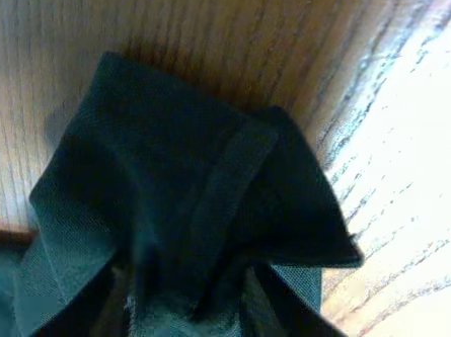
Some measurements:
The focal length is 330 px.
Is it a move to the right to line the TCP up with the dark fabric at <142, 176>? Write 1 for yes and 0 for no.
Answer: 0
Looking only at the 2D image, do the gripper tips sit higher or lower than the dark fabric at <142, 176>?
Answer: lower
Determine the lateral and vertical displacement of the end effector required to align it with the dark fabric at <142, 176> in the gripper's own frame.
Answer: left: 1.2 centimetres; up: 2.4 centimetres
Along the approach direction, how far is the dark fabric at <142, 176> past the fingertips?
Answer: 1.5 centimetres
